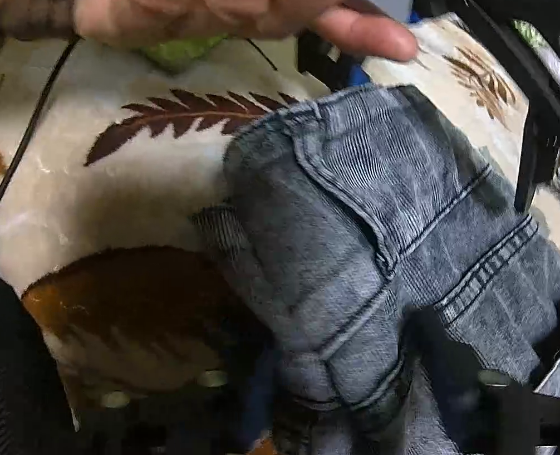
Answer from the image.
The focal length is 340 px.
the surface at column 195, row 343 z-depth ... 11.8 centimeters
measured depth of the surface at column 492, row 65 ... 40.2 centimeters
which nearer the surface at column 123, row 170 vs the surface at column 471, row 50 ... the surface at column 123, row 170
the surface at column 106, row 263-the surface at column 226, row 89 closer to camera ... the surface at column 106, row 263
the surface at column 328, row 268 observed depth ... 9.3 centimeters
